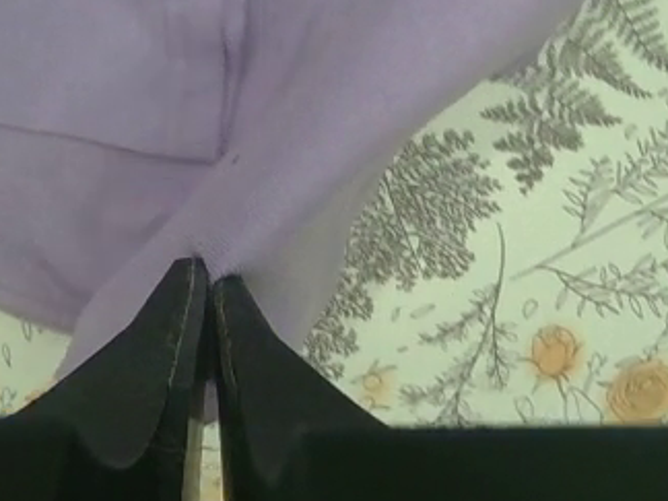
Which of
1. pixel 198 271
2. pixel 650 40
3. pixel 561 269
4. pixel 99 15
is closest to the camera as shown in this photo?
pixel 198 271

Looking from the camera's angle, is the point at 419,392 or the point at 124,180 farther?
the point at 419,392

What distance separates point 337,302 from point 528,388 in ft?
0.265

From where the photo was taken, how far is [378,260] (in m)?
0.297

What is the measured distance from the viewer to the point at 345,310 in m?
0.301

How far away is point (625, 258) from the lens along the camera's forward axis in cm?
30.8

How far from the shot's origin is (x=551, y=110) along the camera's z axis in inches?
11.28

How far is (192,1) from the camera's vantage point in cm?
25.9

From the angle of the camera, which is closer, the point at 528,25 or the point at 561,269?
the point at 528,25

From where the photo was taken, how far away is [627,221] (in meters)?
0.303

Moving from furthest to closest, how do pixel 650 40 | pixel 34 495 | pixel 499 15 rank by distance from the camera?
pixel 650 40, pixel 499 15, pixel 34 495

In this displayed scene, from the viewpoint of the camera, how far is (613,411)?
327 millimetres

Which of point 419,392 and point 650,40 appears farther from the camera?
point 419,392

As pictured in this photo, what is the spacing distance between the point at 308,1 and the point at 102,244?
0.363ft

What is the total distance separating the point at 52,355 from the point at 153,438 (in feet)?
0.782

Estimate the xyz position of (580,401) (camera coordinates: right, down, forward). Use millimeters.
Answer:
(91, 56, 325)

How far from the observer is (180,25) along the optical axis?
261 millimetres

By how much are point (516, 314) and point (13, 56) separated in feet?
0.659

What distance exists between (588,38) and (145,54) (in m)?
0.149

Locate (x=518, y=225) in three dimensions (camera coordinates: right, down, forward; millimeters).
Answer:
(64, -9, 299)

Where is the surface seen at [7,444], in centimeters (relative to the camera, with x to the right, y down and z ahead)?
(-1.3, 0.8, 3.2)

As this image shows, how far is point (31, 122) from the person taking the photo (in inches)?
10.40

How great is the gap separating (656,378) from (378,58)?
0.183 m
